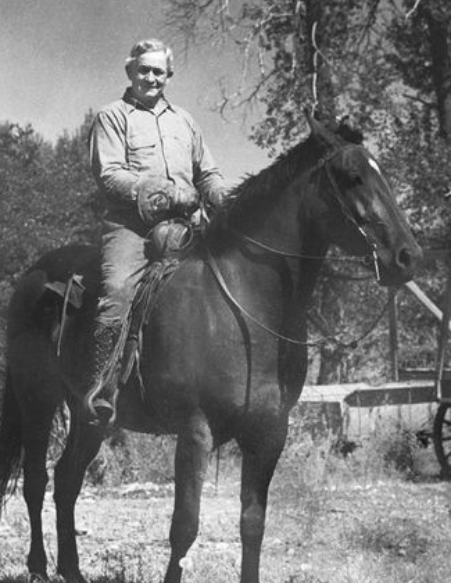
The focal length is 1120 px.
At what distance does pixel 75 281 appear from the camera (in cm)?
653

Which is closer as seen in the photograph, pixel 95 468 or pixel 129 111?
pixel 129 111

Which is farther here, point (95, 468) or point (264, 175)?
point (95, 468)

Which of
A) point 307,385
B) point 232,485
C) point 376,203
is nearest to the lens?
point 376,203

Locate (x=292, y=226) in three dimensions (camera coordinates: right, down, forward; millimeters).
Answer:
(333, -322, 5634)

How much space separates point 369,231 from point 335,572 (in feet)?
8.22

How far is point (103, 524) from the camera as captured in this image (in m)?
9.13

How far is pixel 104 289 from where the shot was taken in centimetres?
600

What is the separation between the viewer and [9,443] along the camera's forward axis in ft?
23.7

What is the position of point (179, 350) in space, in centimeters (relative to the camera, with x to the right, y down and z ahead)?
(-23, 30, 569)

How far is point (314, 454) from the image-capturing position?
1219cm

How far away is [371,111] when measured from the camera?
51.4 feet

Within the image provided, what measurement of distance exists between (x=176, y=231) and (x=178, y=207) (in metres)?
0.19

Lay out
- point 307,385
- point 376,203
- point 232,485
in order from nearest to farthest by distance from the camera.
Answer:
point 376,203 < point 232,485 < point 307,385

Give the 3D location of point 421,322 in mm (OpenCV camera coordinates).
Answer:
(2741, 439, 15736)

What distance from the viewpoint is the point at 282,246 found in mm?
5657

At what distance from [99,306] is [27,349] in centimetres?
128

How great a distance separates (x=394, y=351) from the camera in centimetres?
1221

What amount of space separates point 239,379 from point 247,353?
0.14m

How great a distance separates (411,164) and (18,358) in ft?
30.0

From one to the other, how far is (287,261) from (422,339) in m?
11.0

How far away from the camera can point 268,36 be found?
15658 mm

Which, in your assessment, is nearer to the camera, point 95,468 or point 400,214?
point 400,214
